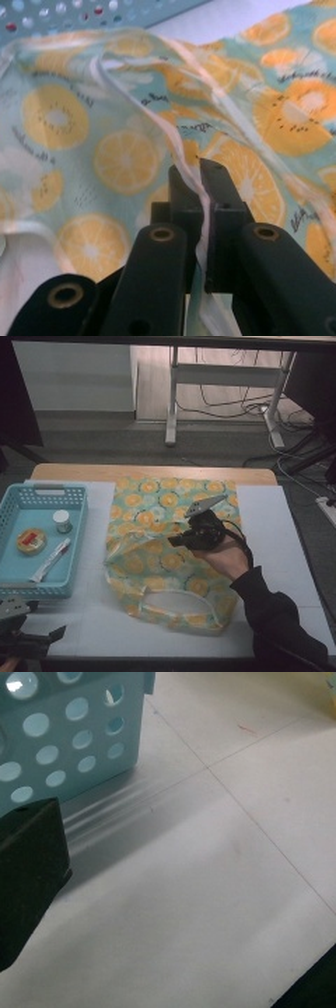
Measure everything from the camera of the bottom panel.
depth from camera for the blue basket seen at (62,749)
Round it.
0.12 m, roughly.
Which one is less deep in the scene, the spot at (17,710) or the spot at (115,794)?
The spot at (17,710), by the look of it.
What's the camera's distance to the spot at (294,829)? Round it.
Roughly 0.16 m from the viewpoint.
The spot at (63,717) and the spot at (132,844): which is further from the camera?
The spot at (132,844) sits farther back.
